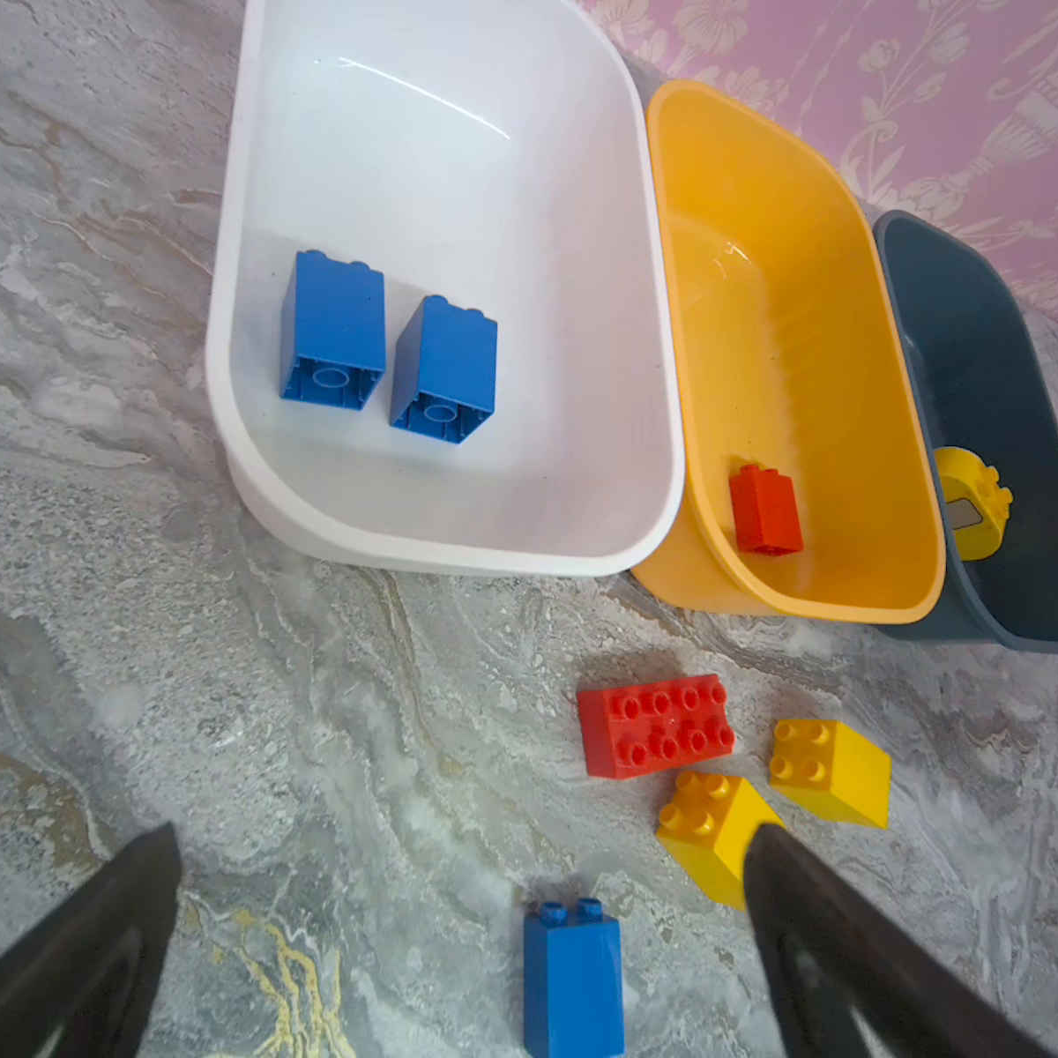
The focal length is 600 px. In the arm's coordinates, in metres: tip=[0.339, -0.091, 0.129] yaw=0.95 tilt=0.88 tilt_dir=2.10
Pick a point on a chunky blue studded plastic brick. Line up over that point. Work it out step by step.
Chunky blue studded plastic brick: pixel (337, 295)
Spot straight below the gripper: (297, 793)
Offset right in the picture ≈ -0.005 m (as if seen from straight overhead; perspective puts the point's pixel right of the landing spot)
Offset up in the picture ≈ 0.154 m
Picture right, in the arm's axes = (cos(yaw), sin(yaw)) = (cos(0.95), sin(0.95)) = (0.582, 0.813)
Picture up, in the arm's axes = (-sin(yaw), cos(yaw)) = (-0.813, 0.582)
Move = offset right × picture right + offset up × picture up = -0.005 × (0.582, 0.813) + 0.154 × (-0.813, 0.582) = (-0.128, 0.086) m
Target = tip + move = (0.339, -0.091) + (-0.128, 0.086) = (0.211, -0.005) m
Length of the move = √((-0.128)² + 0.086²) = 0.154 m
Already lined up (within 0.02 m)? 0.154 ≥ 0.02, so no
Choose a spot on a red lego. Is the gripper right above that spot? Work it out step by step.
Red lego: pixel (654, 725)
Spot straight below the gripper: (297, 793)
Offset right in the picture ≈ 0.139 m
Offset up in the picture ≈ 0.019 m
Picture right, in the arm's axes = (cos(yaw), sin(yaw)) = (cos(0.95), sin(0.95)) = (0.582, 0.813)
Picture up, in the arm's axes = (-sin(yaw), cos(yaw)) = (-0.813, 0.582)
Move = offset right × picture right + offset up × picture up = 0.139 × (0.582, 0.813) + 0.019 × (-0.813, 0.582) = (0.065, 0.124) m
Target = tip + move = (0.339, -0.091) + (0.065, 0.124) = (0.404, 0.033) m
Length of the move = √(0.065² + 0.124²) = 0.140 m
Lined up (within 0.02 m)? 0.140 ≥ 0.02, so no
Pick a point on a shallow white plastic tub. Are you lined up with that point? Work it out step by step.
Shallow white plastic tub: pixel (436, 145)
Spot straight below the gripper: (297, 793)
Offset right in the picture ≈ 0.043 m
Offset up in the picture ≈ 0.268 m
Picture right, in the arm's axes = (cos(yaw), sin(yaw)) = (cos(0.95), sin(0.95)) = (0.582, 0.813)
Picture up, in the arm's axes = (-sin(yaw), cos(yaw)) = (-0.813, 0.582)
Move = offset right × picture right + offset up × picture up = 0.043 × (0.582, 0.813) + 0.268 × (-0.813, 0.582) = (-0.193, 0.191) m
Target = tip + move = (0.339, -0.091) + (-0.193, 0.191) = (0.146, 0.100) m
Length of the move = √((-0.193)² + 0.191²) = 0.272 m
Lined up (within 0.02 m)? 0.272 ≥ 0.02, so no
